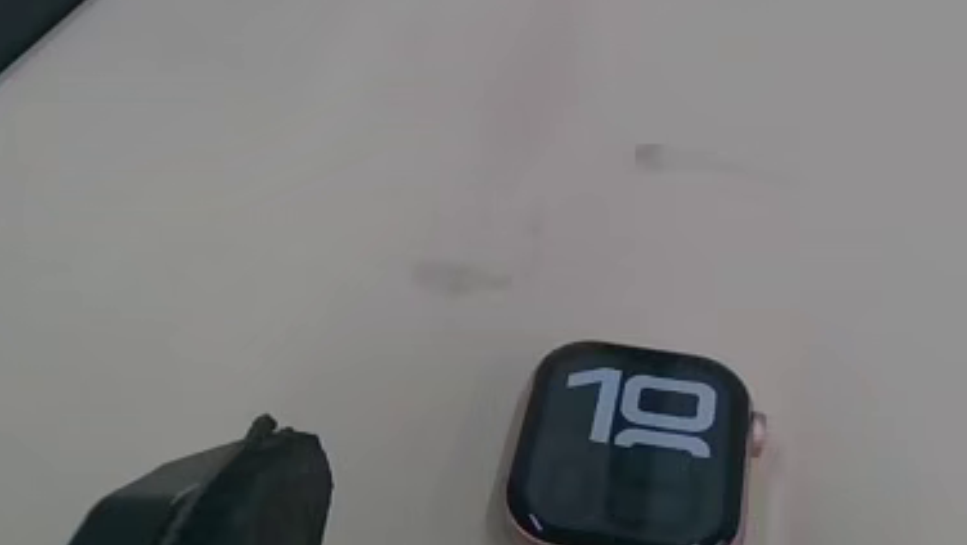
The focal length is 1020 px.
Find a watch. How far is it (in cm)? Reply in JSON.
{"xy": [636, 446], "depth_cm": 14.7}
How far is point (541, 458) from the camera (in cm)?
14.6
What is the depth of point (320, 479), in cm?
10.0
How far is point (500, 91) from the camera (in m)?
0.224
